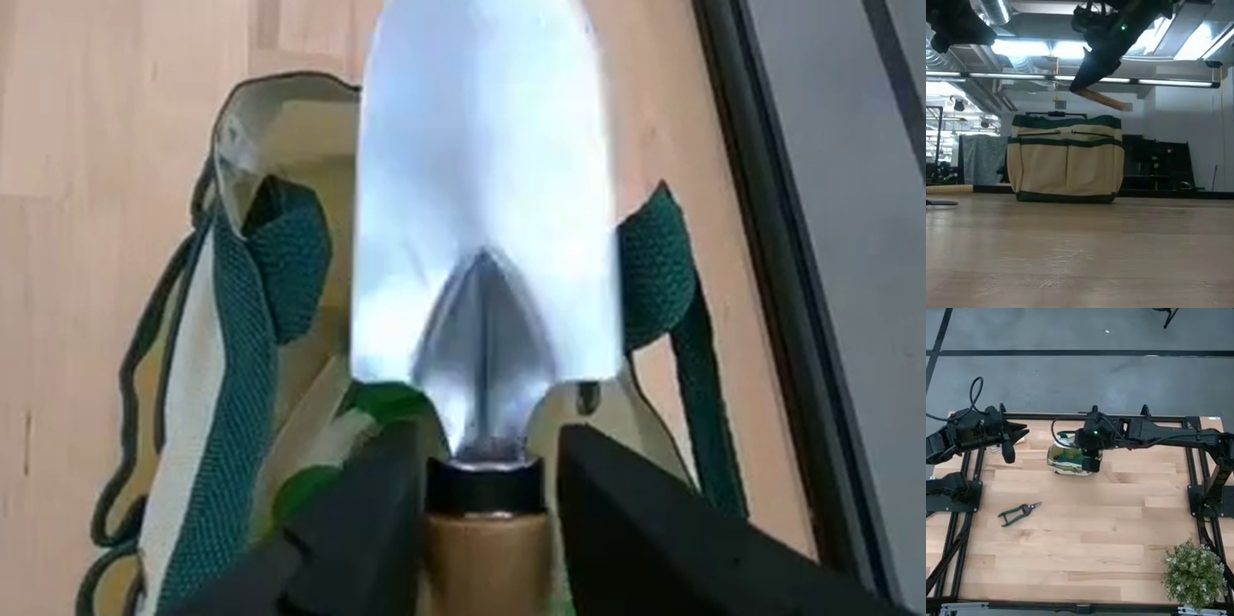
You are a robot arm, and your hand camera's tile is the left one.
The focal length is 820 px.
From this vantage point, how far off is the trowel at pixel 480,203? Roughly is fine.
Answer:
The camera's distance to the trowel at pixel 480,203 comes out to 105 mm.
need the TCP aimed at the trowel at pixel 480,203, camera frame up or down?
Answer:
Judging by the wrist camera, the tool tip reaches alignment with the trowel at pixel 480,203 by moving up.
Q: lateral offset of the trowel at pixel 480,203 from the end effector's fingertips. Roughly is fine.
Answer:
Taken left-right from the claw, the trowel at pixel 480,203 is located 3 mm to the left.
